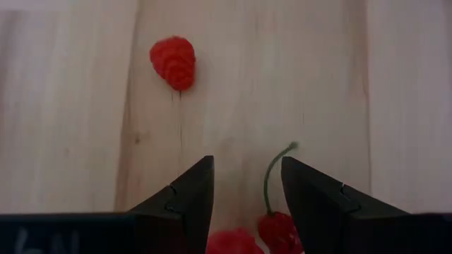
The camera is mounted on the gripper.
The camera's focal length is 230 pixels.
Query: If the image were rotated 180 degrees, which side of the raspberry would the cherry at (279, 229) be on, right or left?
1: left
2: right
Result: 1: left
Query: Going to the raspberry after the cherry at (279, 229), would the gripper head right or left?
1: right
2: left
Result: 2: left
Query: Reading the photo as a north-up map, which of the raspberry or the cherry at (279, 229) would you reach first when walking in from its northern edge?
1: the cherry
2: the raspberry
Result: 2: the raspberry
